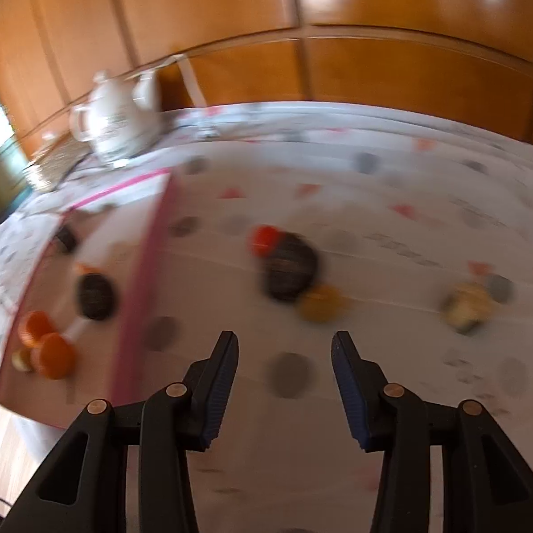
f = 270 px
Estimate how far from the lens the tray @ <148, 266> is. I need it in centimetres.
21.8 cm

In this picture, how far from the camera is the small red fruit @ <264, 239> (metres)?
0.220 m

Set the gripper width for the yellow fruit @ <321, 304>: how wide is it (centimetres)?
2.9 cm

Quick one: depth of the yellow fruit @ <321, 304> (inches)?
7.0 in

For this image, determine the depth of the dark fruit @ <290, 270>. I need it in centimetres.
19.1 cm

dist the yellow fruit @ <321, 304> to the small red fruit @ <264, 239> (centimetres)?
7.4 cm

